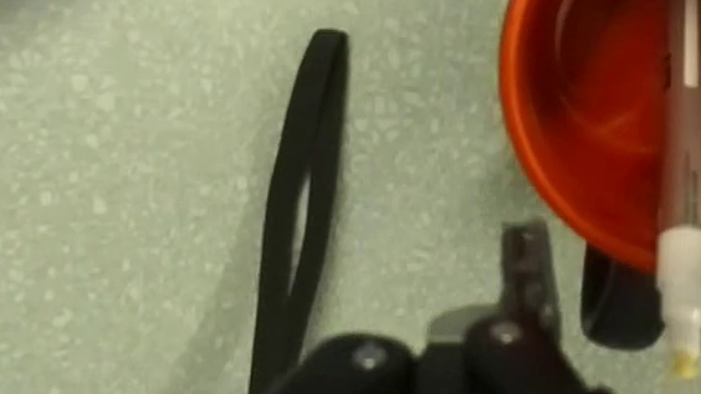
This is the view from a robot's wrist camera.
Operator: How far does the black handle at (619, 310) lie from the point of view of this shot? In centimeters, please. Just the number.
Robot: 21.8
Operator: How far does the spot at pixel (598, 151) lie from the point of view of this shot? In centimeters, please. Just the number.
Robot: 24.0
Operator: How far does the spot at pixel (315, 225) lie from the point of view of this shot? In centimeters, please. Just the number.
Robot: 27.5
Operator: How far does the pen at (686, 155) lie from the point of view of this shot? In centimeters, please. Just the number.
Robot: 18.6
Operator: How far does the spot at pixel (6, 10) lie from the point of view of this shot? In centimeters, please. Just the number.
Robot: 28.2
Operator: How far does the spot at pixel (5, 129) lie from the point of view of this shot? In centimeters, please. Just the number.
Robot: 29.0
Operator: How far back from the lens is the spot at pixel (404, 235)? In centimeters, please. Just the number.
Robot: 27.8
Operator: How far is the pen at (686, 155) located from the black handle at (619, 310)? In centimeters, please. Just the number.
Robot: 4.9
